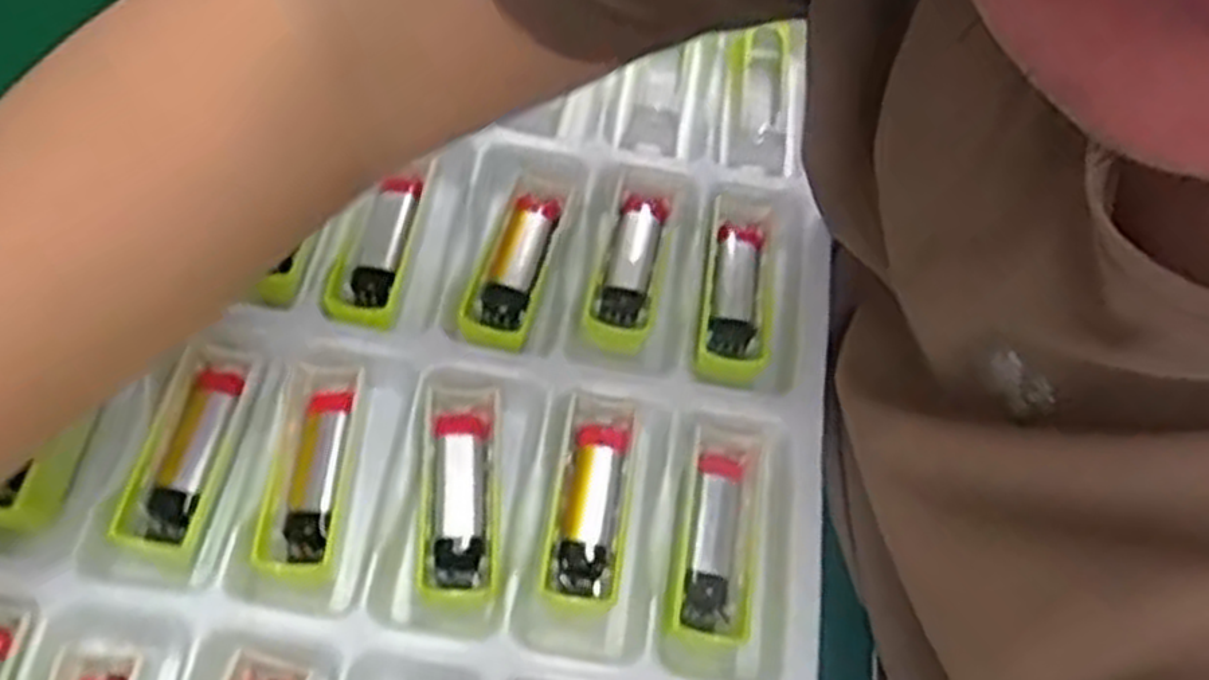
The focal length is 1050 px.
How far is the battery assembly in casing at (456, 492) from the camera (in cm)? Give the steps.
Edges: (464, 391), (455, 596)
True size ≈ 7.5 cm
Size in pixels = √((464 − 455)² + (596 − 391)²) = 205 px
Depth = focal length × true size / size in pixels = 1050 × 7.5 / 205 = 38.4 cm
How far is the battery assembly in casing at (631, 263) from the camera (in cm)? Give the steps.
Edges: (651, 193), (606, 353)
True size ≈ 6.9 cm
Size in pixels = √((651 − 606)² + (353 − 193)²) = 166 px
Depth = focal length × true size / size in pixels = 1050 × 6.9 / 166 = 43.6 cm
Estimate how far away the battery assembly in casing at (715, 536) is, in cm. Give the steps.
Edges: (728, 429), (708, 643)
True size ≈ 7.9 cm
Size in pixels = √((728 − 708)² + (643 − 429)²) = 215 px
Depth = focal length × true size / size in pixels = 1050 × 7.9 / 215 = 38.6 cm
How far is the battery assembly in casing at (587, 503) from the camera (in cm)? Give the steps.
Edges: (606, 399), (577, 607)
True size ≈ 7.8 cm
Size in pixels = √((606 − 577)² + (607 − 399)²) = 210 px
Depth = focal length × true size / size in pixels = 1050 × 7.8 / 210 = 39.0 cm
